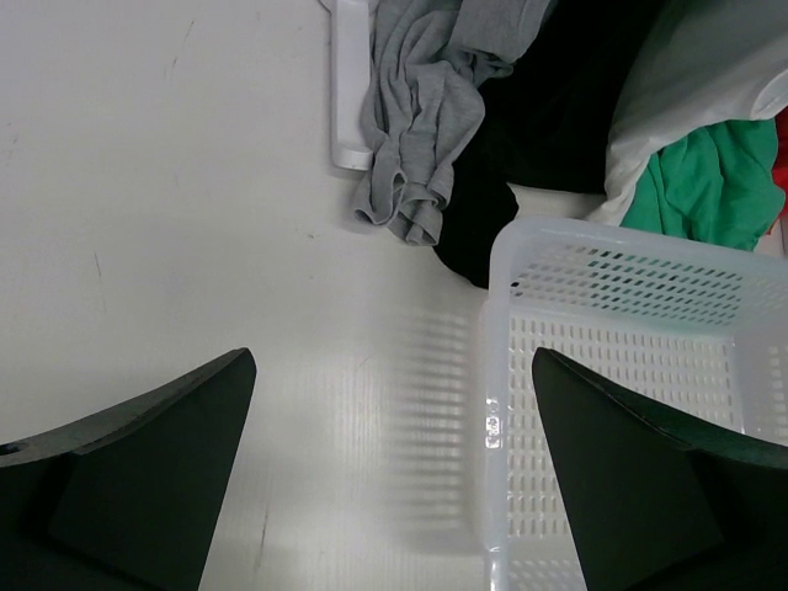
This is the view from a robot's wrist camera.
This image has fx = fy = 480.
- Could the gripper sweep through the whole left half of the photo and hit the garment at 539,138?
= no
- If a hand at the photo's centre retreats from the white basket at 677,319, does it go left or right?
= left
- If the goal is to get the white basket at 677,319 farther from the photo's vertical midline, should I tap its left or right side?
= left
